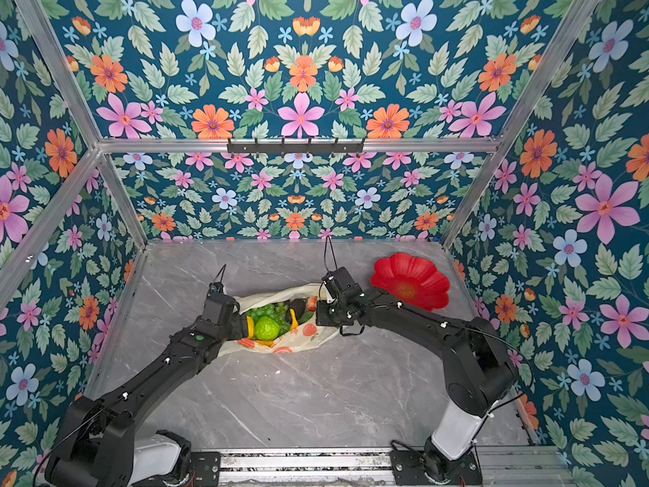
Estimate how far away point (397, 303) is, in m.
0.611
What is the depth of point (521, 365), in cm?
90.1
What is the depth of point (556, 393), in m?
0.791
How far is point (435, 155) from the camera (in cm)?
99.5
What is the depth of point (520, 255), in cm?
90.8
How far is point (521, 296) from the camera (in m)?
0.905
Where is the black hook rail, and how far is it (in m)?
(283, 148), 0.944 m
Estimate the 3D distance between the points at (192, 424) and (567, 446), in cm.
91.6
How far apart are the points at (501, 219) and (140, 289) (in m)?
1.189
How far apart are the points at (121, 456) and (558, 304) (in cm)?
98.7
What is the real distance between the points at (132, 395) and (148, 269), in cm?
76.8
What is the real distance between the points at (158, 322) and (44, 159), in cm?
52.8
